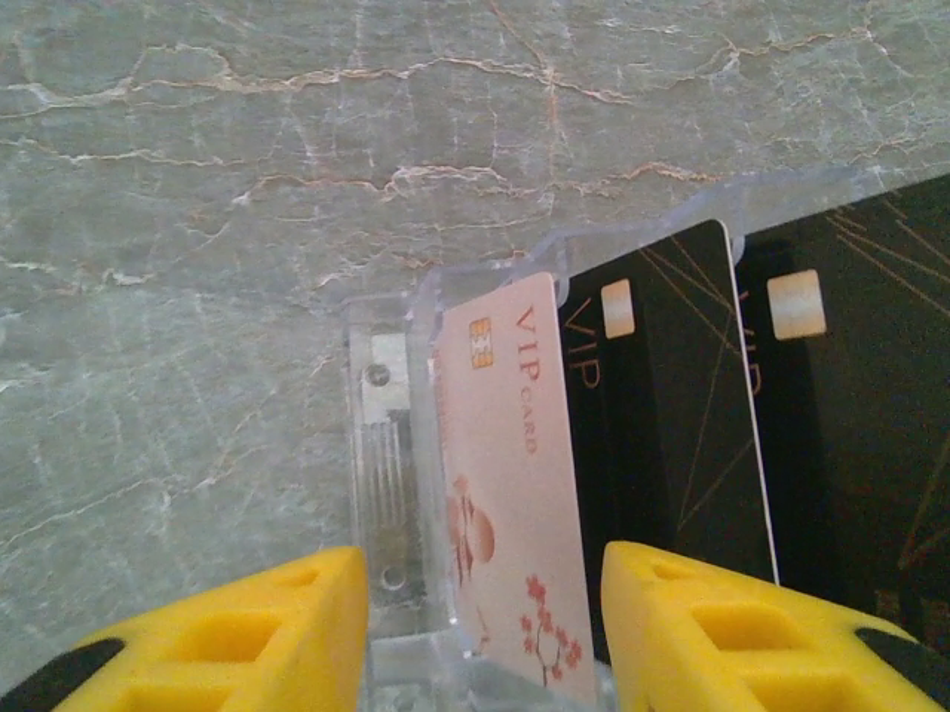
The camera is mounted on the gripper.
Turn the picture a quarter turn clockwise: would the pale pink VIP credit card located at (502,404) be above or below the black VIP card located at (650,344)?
above
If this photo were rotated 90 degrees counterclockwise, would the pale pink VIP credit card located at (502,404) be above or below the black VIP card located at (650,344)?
below
